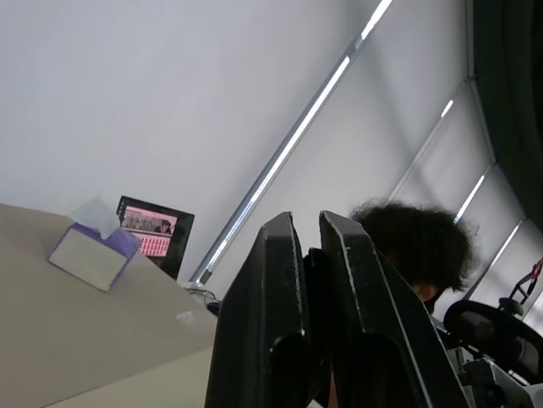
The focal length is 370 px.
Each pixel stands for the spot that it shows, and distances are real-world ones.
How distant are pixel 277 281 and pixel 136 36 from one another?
2.924 ft

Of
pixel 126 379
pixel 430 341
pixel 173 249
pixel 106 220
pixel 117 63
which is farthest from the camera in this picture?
pixel 173 249

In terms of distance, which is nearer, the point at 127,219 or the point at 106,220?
the point at 106,220

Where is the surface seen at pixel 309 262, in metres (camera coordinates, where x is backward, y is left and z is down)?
(-0.082, -0.008, 0.013)

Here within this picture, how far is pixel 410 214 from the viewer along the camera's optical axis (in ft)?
2.397

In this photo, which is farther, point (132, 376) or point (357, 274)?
point (132, 376)

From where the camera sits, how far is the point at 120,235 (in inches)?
22.34

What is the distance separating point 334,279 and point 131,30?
88.5 cm

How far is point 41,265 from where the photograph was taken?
514 mm

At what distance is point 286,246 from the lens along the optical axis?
2.88 inches

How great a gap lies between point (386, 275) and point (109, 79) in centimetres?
88.7

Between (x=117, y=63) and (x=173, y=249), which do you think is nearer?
(x=117, y=63)

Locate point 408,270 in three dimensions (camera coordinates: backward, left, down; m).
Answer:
(-0.684, -0.250, 0.121)

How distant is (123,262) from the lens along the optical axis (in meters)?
0.545

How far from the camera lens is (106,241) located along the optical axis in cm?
53.9

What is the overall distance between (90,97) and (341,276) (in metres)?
0.882

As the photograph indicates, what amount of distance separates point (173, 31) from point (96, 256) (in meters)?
0.572

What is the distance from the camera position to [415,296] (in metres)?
0.066

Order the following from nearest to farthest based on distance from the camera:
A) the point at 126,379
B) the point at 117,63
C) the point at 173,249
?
the point at 126,379
the point at 117,63
the point at 173,249

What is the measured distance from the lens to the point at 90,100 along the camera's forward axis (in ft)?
2.675

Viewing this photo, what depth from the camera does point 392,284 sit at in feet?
0.223

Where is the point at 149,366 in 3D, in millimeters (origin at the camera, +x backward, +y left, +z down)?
(-450, 145, 194)
